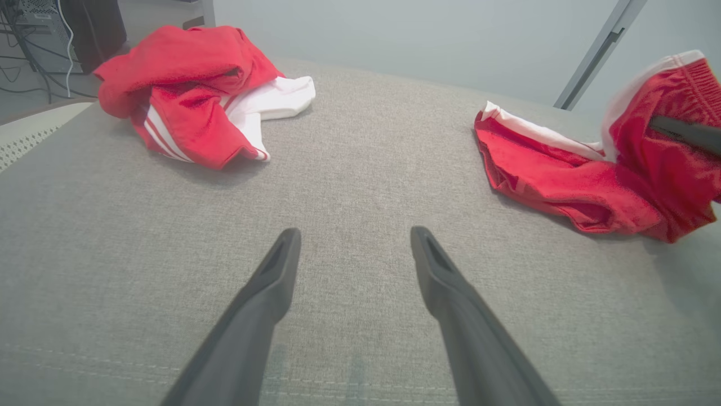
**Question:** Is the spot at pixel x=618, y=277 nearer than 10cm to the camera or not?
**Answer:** no

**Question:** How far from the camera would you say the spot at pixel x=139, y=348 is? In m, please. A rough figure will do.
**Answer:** 0.14m from the camera.

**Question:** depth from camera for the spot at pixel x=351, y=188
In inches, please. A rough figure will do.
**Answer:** It's 9in away.

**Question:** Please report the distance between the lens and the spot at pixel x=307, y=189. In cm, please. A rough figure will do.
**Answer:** I'd estimate 22cm.

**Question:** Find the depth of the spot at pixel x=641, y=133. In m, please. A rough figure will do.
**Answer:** About 0.24m from the camera.

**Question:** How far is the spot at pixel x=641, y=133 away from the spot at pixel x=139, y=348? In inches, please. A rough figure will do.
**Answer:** 16in or so.

